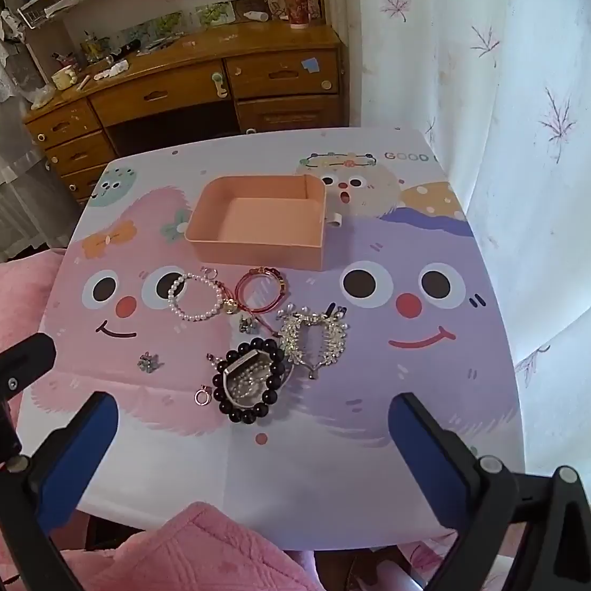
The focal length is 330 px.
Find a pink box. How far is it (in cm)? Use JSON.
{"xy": [247, 220], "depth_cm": 46.4}
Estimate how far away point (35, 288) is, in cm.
67.3
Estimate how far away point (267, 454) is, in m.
0.308
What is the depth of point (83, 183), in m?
1.220
